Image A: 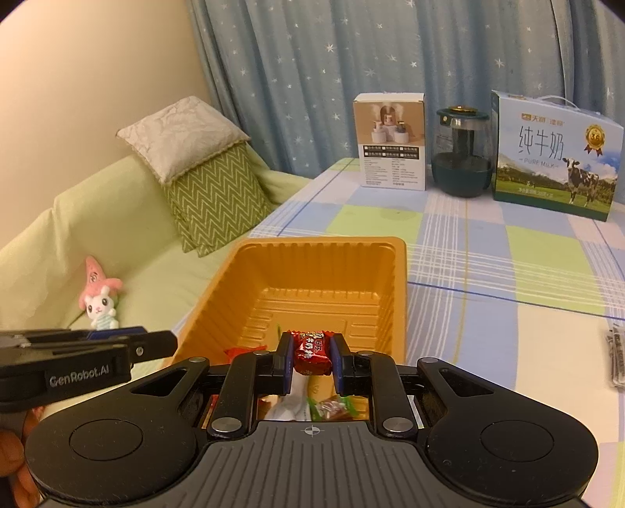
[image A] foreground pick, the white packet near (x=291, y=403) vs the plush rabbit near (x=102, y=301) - the white packet
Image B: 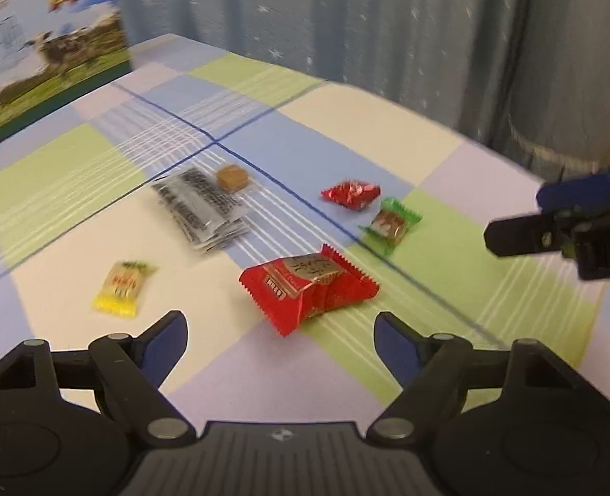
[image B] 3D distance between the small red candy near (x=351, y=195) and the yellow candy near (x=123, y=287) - 16.7 cm
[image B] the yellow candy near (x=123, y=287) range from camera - 22.9 cm
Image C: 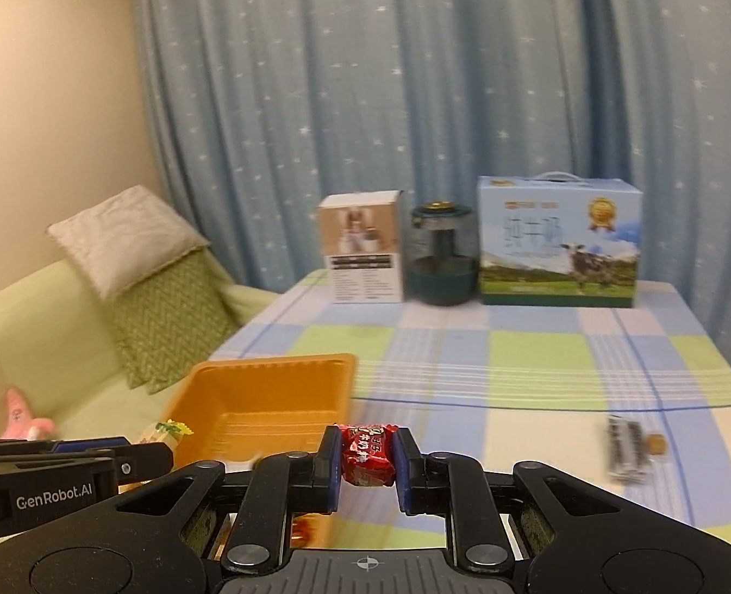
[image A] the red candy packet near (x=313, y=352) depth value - 12.5 cm
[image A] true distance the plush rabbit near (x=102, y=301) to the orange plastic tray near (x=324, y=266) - 97.8 cm
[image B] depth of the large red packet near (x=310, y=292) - 20.0 cm
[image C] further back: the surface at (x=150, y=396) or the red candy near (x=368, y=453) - the surface at (x=150, y=396)
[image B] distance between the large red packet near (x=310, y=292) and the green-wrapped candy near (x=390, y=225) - 8.5 cm
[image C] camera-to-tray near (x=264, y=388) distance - 48.1 cm
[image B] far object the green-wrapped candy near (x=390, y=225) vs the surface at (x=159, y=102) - the surface at (x=159, y=102)
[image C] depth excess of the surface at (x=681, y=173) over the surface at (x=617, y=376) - 16.2 cm
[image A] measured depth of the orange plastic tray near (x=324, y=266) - 35.7 cm
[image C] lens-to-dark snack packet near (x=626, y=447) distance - 32.1 cm
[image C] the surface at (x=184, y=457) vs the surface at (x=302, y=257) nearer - the surface at (x=184, y=457)
